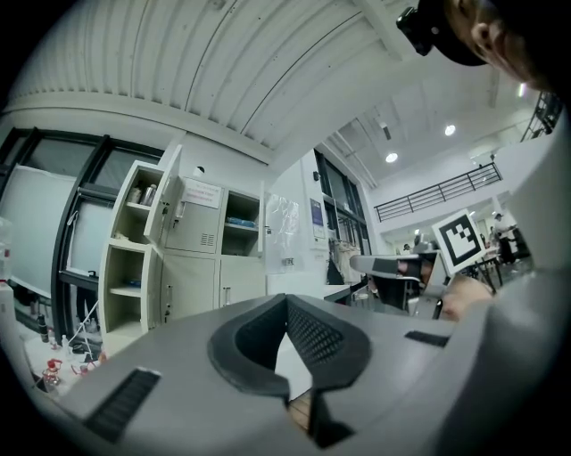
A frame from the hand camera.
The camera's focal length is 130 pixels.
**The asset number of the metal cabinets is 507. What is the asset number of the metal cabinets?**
The asset number of the metal cabinets is 507.

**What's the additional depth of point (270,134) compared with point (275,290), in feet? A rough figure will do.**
approx. 2 feet

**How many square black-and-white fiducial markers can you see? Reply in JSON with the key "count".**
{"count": 1}

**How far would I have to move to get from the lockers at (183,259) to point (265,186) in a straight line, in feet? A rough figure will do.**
approx. 4 feet

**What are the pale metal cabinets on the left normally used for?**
Storing belongings or supplies

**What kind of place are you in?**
You are indoors in a bright, high-ceilinged workspace with cabinets and an upper level with a railing.

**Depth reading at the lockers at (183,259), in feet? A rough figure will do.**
approx. 2 feet

